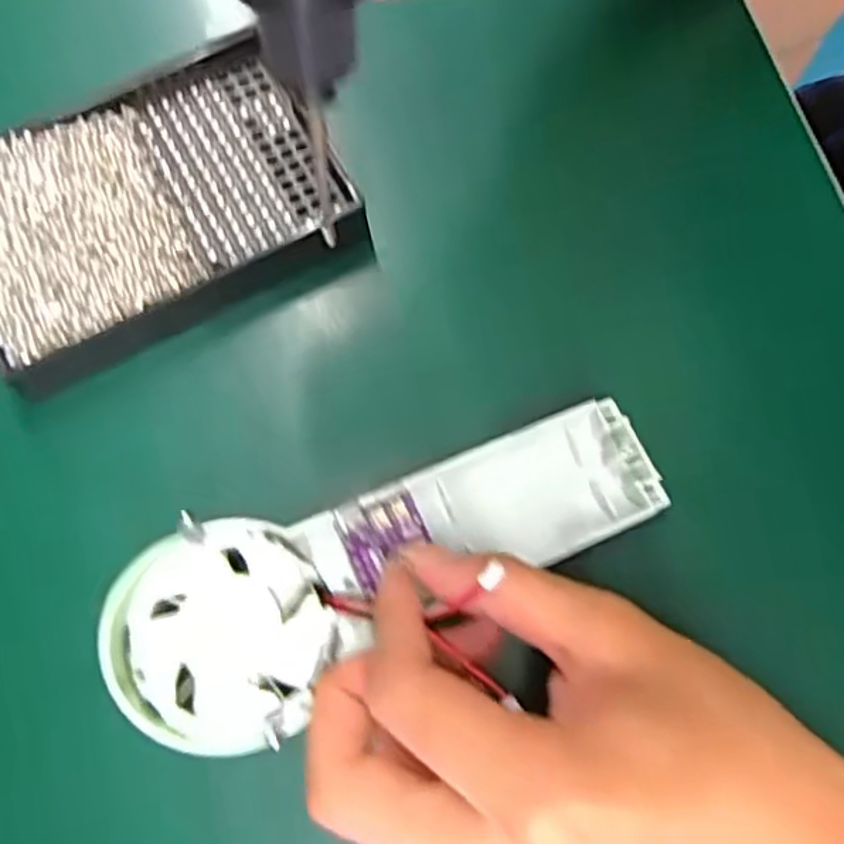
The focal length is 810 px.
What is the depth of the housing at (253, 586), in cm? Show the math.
Edges: (116, 705), (611, 400)
Real size ≈ 18.1 cm
Size in the image = sqrt((611 - 116)^2 + (705 - 400)^2) = 581 px
Depth = focal length * real size / size in the image = 810 * 18.1 / 581 = 25.2 cm
